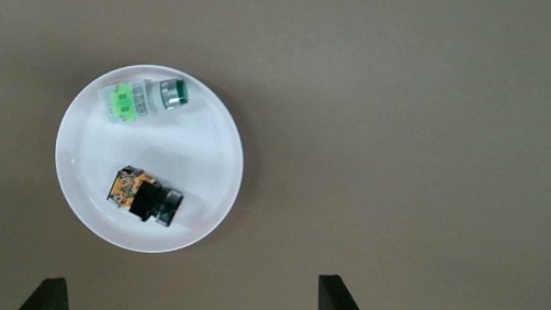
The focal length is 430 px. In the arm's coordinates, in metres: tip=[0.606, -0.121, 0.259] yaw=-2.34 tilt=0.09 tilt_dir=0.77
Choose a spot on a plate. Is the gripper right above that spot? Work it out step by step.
Plate: at (188, 146)
Going straight down, the gripper lands at: (231, 161)
Offset right in the picture ≈ -0.042 m
Offset up in the picture ≈ 0.013 m
Picture right, in the arm's axes = (cos(yaw), sin(yaw)) = (cos(-2.34), sin(-2.34)) = (-0.696, -0.718)
Picture up, in the arm's axes = (-sin(yaw), cos(yaw)) = (0.718, -0.696)
Move = offset right × picture right + offset up × picture up = -0.042 × (-0.696, -0.718) + 0.013 × (0.718, -0.696) = (0.039, 0.021) m
Goal = tip + move = (0.606, -0.121) + (0.039, 0.021) = (0.645, -0.100) m
Distance to move = √(0.039² + 0.021²) = 0.044 m
Lined up (within 0.02 m)? 0.044 ≥ 0.02, so no
